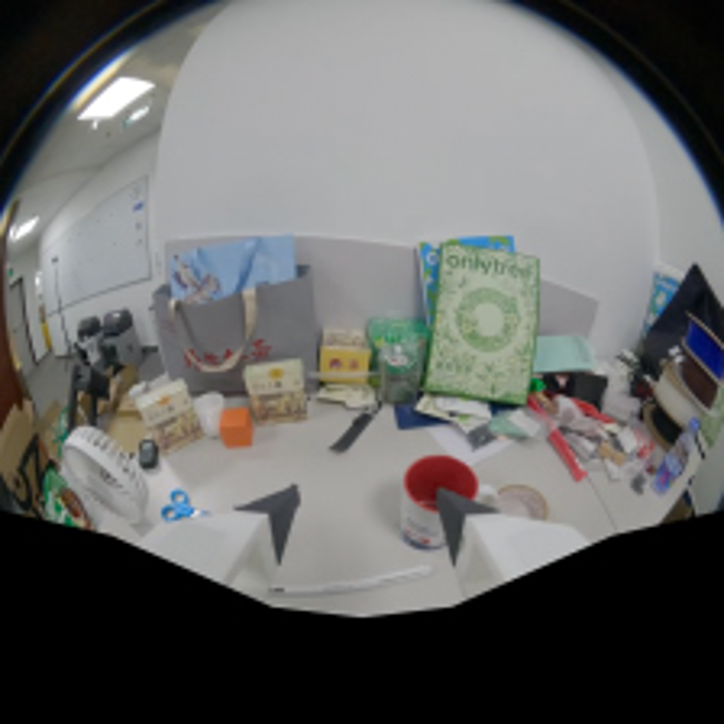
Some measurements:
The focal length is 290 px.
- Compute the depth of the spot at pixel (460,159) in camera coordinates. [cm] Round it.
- Its depth is about 45 cm.
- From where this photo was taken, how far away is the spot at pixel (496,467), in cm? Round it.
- 39 cm, roughly.
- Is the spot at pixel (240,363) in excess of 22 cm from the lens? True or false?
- True.
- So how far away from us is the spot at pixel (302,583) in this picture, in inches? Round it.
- Approximately 10 in.
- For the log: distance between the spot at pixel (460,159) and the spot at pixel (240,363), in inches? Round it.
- My estimate is 24 in.
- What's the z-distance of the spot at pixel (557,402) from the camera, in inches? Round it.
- The camera is 18 in from the spot at pixel (557,402).
